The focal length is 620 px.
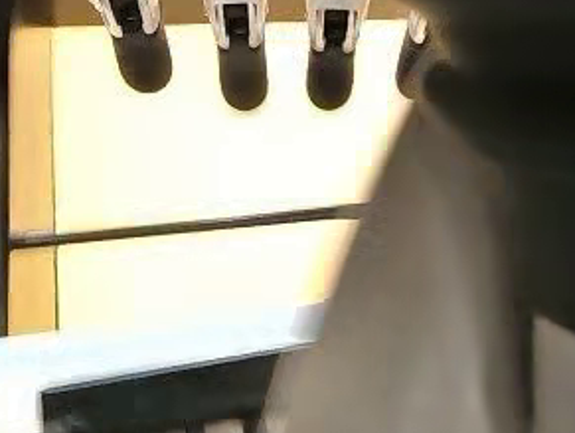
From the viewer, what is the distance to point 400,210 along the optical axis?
108 millimetres

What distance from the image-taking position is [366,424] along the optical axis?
0.388 feet

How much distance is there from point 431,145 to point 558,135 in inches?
1.16

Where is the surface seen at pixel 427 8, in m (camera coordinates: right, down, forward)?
(0.016, -0.023, 0.069)

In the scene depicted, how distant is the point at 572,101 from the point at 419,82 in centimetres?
1.9

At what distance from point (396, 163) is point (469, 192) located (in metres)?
0.016

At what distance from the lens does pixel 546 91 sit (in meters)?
0.066

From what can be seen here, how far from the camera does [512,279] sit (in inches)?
3.61

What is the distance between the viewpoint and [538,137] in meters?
0.068

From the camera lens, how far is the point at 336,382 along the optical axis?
0.120 meters

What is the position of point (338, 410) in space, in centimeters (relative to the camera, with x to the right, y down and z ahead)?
(1.0, 3.7, 12.0)

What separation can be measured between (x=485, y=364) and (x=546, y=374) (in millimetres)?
19

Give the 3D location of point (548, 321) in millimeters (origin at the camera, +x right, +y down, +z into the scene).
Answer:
(34, 14, 83)

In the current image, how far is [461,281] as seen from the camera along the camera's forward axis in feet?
0.344

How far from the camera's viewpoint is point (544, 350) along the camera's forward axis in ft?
0.283

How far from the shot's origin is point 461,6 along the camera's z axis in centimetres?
6.5

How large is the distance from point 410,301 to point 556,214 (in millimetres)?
42
